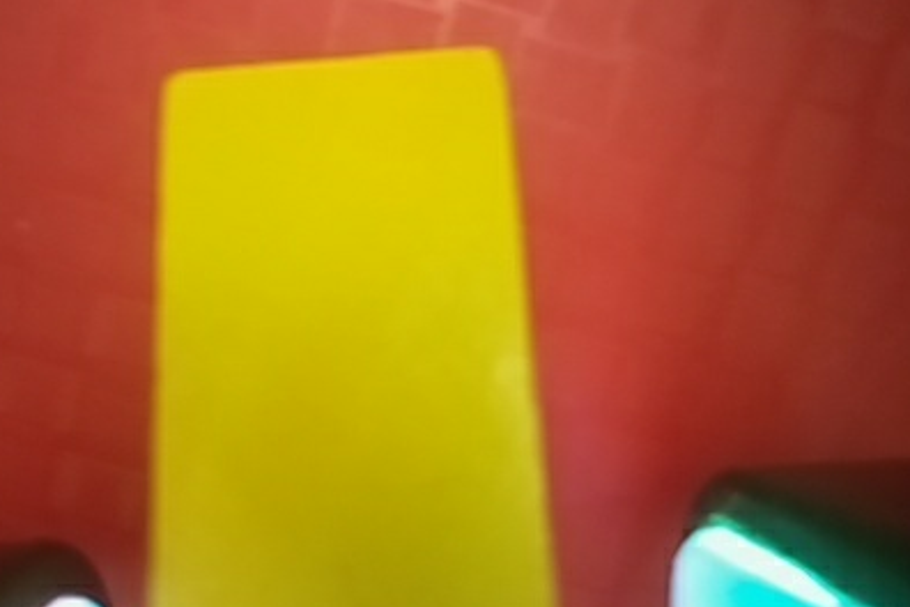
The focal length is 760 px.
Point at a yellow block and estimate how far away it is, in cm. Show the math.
Position in the image: (366, 472)
Edges: (152, 452), (543, 452)
Apparent size = 543 - 152 = 391 px
Physical size ≈ 3.5 cm
Depth = focal length × physical size / apparent size = 760 × 3.5 / 391 = 6.8 cm
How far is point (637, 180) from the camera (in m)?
0.08
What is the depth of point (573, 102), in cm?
7.7
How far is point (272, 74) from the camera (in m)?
0.07
